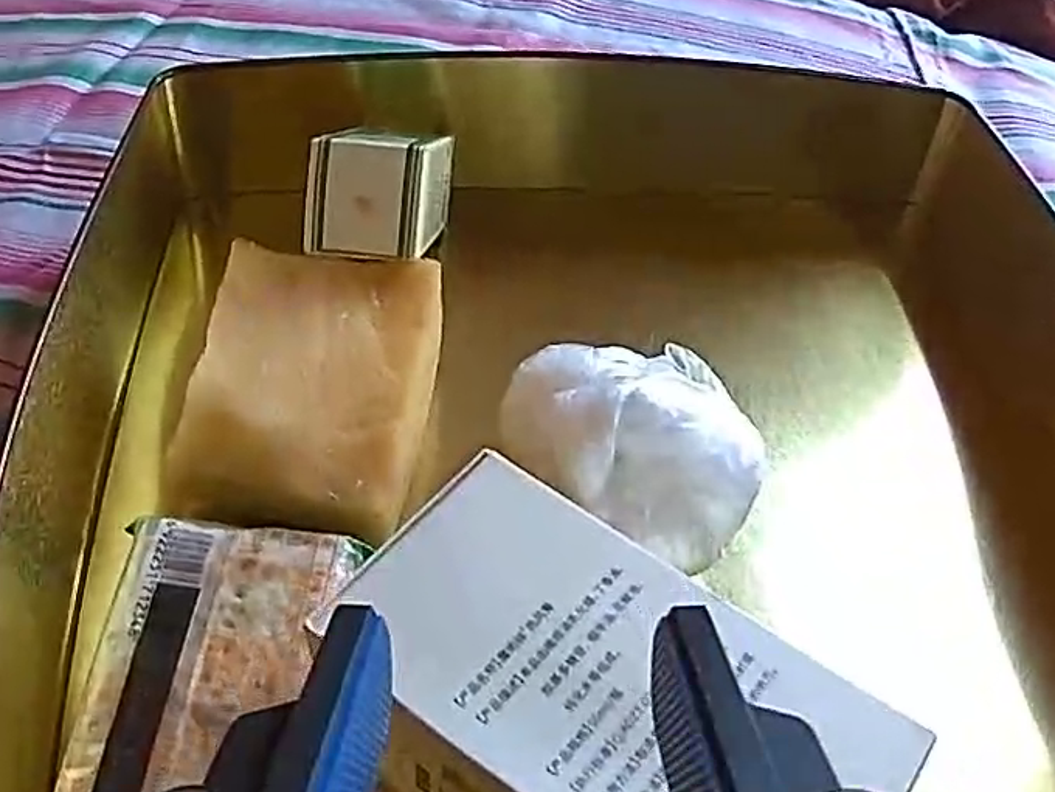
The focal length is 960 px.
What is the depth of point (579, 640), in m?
0.150
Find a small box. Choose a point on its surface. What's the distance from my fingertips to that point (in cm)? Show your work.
Where the fingertips would meet: at (517, 627), depth ≈ 13.1 cm
Small box: at (380, 187), depth ≈ 23.6 cm
Ahead = object depth − fingertip depth = 23.6 − 13.1 = 10.5 cm
Right of the fingertips ≈ -3.5 cm
Down from the fingertips ≈ -8.3 cm
Total distance = √(ahead² + right² + down²) = √(10.5² + (-3.5)² + (-8.3)²) = 13.8 cm
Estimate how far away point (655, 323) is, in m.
0.287
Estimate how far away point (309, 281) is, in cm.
23.7
